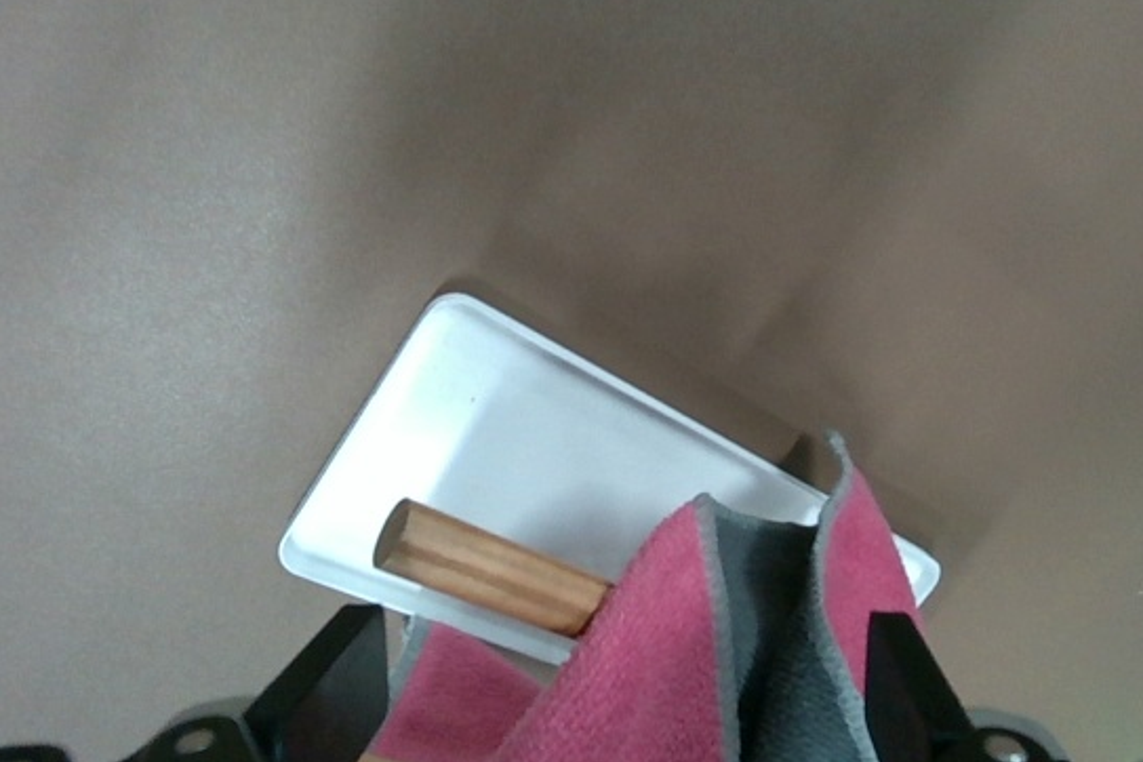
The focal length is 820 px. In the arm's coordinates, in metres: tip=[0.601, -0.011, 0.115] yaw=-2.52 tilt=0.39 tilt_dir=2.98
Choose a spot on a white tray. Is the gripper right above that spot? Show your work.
White tray: at (523, 447)
Where the gripper would land: (625, 654)
Gap right in the picture ≈ -0.008 m
Gap up in the picture ≈ -0.008 m (as if seen from straight overhead; perspective puts the point's pixel above the landing spot)
Picture right, in the arm's axes = (cos(yaw), sin(yaw)) = (cos(-2.52), sin(-2.52)) = (-0.813, -0.582)
Picture up, in the arm's axes = (-sin(yaw), cos(yaw)) = (0.582, -0.813)
Move = gap right × picture right + gap up × picture up = -0.008 × (-0.813, -0.582) + (-0.008) × (0.582, -0.813) = (0.002, 0.011) m
New position = tip + move = (0.601, -0.011) + (0.002, 0.011) = (0.603, 0.000) m
Length of the move = √(0.002² + 0.011²) = 0.011 m
Lined up (within 0.02 m)? 0.011 < 0.02, so yes
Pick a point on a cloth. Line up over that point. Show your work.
Cloth: at (693, 678)
Where the gripper would land: (625, 654)
Gap right in the picture ≈ 0.014 m
Gap up in the picture ≈ -0.008 m
Picture right, in the arm's axes = (cos(yaw), sin(yaw)) = (cos(-2.52), sin(-2.52)) = (-0.813, -0.582)
Picture up, in the arm's axes = (-sin(yaw), cos(yaw)) = (0.582, -0.813)
Move = gap right × picture right + gap up × picture up = 0.014 × (-0.813, -0.582) + (-0.008) × (0.582, -0.813) = (-0.016, -0.002) m
New position = tip + move = (0.601, -0.011) + (-0.016, -0.002) = (0.585, -0.013) m
Length of the move = √((-0.016)² + (-0.002)²) = 0.016 m
Lined up before moving (within 0.02 m)? 0.016 < 0.02, so yes
